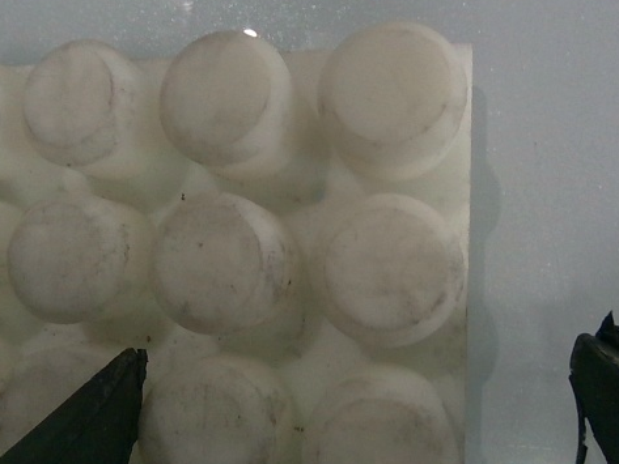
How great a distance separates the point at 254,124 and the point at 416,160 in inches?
1.18

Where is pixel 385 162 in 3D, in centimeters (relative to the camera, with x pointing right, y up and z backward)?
(1.4, 1.3, -9.5)

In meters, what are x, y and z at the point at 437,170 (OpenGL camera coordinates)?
(0.026, 0.013, -0.108)

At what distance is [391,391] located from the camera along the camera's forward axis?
0.088 metres

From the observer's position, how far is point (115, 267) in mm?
99

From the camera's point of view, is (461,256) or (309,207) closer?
(461,256)

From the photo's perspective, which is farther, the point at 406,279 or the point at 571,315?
the point at 571,315

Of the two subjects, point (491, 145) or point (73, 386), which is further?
point (491, 145)

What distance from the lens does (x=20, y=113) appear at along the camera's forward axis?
111mm

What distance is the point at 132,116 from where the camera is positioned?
0.102 meters

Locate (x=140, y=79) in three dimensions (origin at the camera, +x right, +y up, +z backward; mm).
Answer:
(-35, 31, -106)

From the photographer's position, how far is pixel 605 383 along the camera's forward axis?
0.091 metres

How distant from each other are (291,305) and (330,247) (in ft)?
0.063

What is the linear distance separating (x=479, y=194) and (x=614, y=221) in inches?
1.12

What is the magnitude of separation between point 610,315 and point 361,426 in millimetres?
62

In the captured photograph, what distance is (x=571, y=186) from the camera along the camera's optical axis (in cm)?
11.6

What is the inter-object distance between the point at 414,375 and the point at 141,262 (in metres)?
0.057

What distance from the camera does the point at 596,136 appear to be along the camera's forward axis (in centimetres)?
11.6

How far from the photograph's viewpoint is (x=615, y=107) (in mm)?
116

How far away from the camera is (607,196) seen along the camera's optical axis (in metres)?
0.114

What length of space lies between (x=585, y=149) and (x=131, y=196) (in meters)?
0.102
